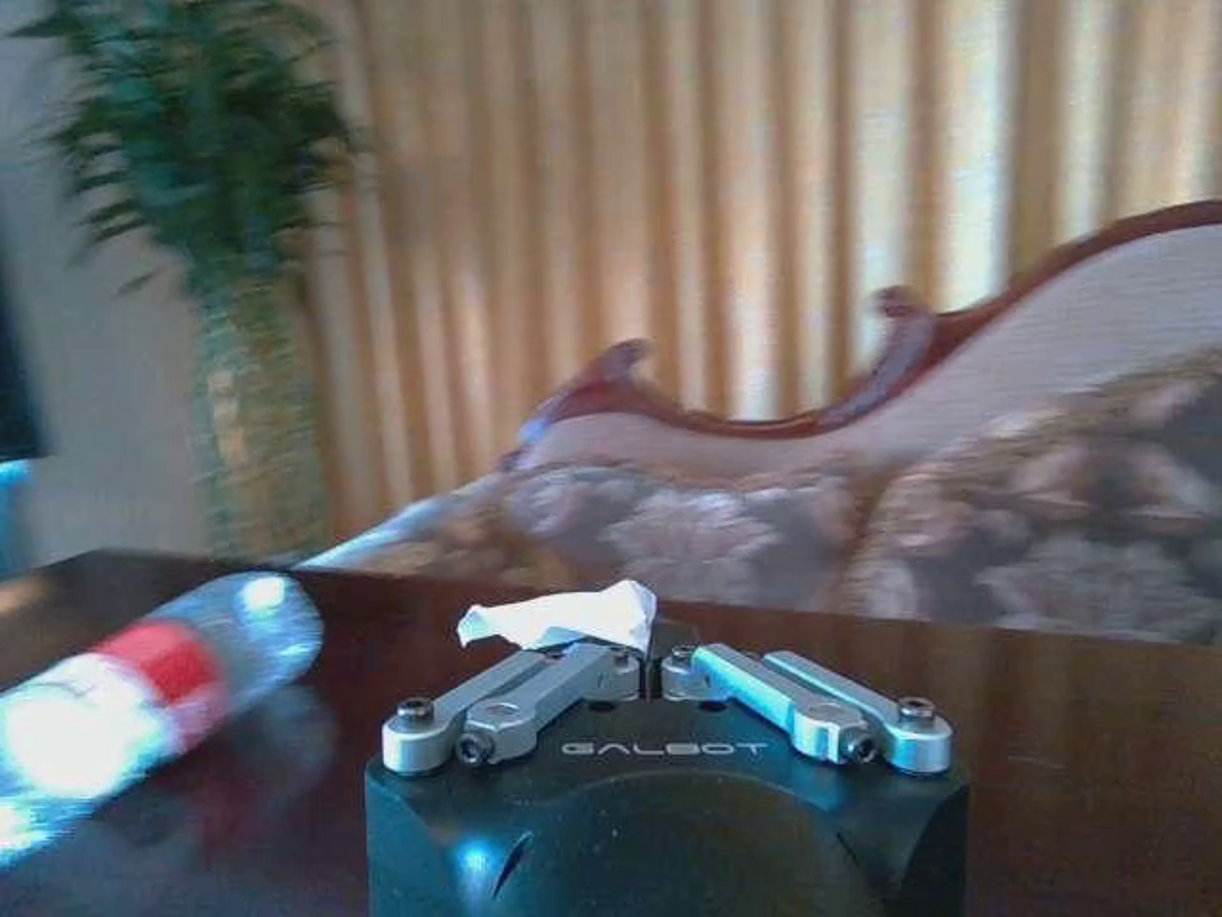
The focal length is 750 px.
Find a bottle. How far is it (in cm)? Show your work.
Location: (121, 707)
Endpoints: (97, 646), (170, 758)
Apparent span = sqrt((170 - 97)^2 + (758 - 646)^2) = 134 px
Physical span: about 5.6 cm
Distance from the camera = focal length * physical span / apparent span = 750 * 5.6 / 134 = 31.3 cm
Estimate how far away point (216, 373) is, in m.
1.918
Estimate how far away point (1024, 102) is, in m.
1.751
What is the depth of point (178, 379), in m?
2.602
